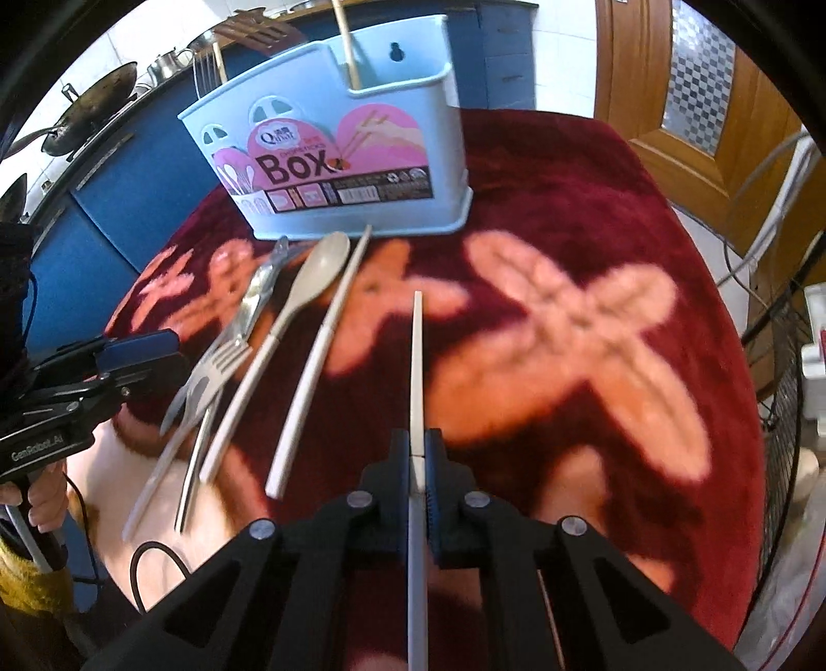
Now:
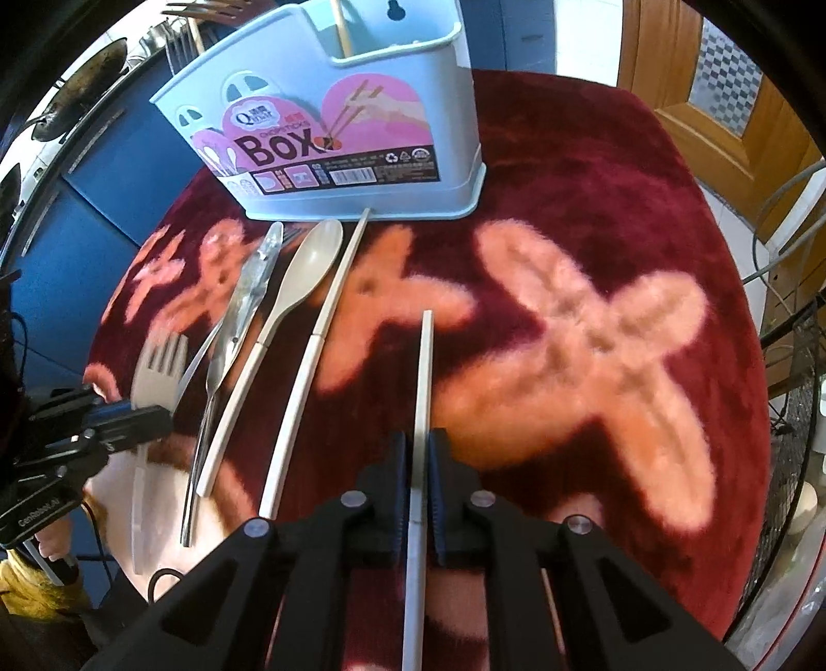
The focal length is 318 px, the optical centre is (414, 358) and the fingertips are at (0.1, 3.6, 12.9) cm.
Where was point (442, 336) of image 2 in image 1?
[440, 322]
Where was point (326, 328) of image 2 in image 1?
[335, 321]
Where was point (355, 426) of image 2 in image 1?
[363, 403]
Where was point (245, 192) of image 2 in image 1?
[257, 211]
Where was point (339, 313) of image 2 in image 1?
[347, 309]
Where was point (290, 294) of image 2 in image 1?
[302, 293]
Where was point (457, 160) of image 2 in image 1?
[449, 181]
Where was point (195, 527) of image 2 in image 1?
[193, 514]
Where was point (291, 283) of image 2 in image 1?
[303, 284]
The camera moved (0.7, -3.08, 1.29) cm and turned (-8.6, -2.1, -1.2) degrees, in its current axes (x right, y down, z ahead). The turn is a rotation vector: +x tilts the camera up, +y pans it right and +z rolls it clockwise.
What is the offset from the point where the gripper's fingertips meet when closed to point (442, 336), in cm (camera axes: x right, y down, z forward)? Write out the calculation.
In image 1: (440, 322)
Lens distortion: small
Without the rotation = (440, 322) rotated by (8.6, 2.1, 1.2) degrees = (454, 273)
Shift in y = 273 - 336 = -63 px
Pixels from centre = 273 - 358 = -85 px
Depth = (focal length * move down - pixels from centre * move ahead) / shift = (318 * (-3.08) - (-85) * 1.29) / (-63) = (-979.44 - (-109.65)) / (-63) = -869.79 / (-63) = 13.8 cm
Right of the camera = (x - centre x) * depth / focal length = (442 - 414) * 13.8 / 318 = 1.2 cm
Down from the camera = (y - centre y) * depth / focal length = (336 - 358) * 13.8 / 318 = -1.0 cm
Offset = (right, down, depth) - fingertips = (1.2, -1.0, 13.8) - (0.1, 3.6, 12.9) = (1.1, -4.6, 0.9) cm
Would the fingertips close on that exact spot? no
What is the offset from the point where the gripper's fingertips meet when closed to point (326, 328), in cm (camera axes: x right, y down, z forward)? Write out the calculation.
In image 1: (335, 321)
Lens distortion: small
Without the rotation = (335, 321) rotated by (8.6, 2.1, 1.2) degrees = (346, 270)
Shift in y = 270 - 328 = -58 px
Pixels from centre = 270 - 358 = -88 px
Depth = (focal length * move down - pixels from centre * move ahead) / shift = (318 * (-3.08) - (-88) * 1.29) / (-58) = (-979.44 - (-113.52)) / (-58) = -865.92 / (-58) = 14.9 cm
Right of the camera: about -4.3 cm
Down from the camera: about -1.5 cm
Offset = (right, down, depth) - fingertips = (-4.3, -1.5, 14.9) - (0.1, 3.6, 12.9) = (-4.4, -5.1, 2.0) cm
Would the fingertips close on that exact spot? no
